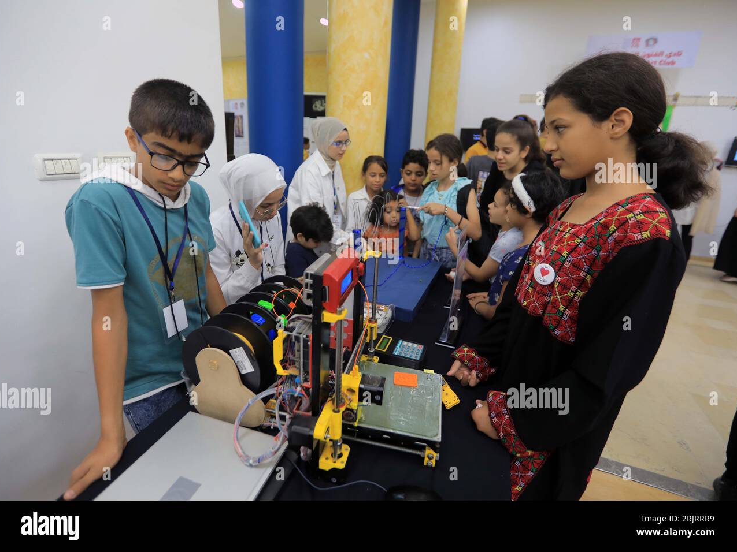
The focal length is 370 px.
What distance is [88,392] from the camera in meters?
1.63

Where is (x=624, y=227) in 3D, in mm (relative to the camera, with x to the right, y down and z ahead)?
(570, -109, 824)

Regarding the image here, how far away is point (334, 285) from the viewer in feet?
2.51

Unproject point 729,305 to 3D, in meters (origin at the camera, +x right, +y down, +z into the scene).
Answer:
(4.19, 0.34, 4.29)

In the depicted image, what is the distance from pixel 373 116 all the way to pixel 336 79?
419mm

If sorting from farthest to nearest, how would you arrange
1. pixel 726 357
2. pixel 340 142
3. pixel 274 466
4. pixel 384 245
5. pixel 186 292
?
1. pixel 726 357
2. pixel 340 142
3. pixel 384 245
4. pixel 186 292
5. pixel 274 466

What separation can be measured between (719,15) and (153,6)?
7.12m

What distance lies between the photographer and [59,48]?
51.8 inches

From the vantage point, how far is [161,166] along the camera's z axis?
102 centimetres

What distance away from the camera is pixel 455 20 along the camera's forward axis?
533cm

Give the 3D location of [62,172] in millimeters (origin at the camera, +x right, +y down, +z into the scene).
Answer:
(-1146, -388, 1379)

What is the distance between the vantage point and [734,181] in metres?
5.51

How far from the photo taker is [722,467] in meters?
2.08

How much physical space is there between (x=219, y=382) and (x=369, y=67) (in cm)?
285

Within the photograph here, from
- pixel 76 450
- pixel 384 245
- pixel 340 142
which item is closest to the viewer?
pixel 76 450

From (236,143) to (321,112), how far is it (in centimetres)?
215

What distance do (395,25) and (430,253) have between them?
378cm

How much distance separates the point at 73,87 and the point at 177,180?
31.1 inches

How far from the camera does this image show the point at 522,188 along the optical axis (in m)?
1.59

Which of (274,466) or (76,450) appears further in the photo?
(76,450)

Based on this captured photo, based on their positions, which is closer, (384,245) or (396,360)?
(396,360)

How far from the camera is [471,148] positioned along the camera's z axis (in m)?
4.84

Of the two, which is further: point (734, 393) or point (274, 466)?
point (734, 393)
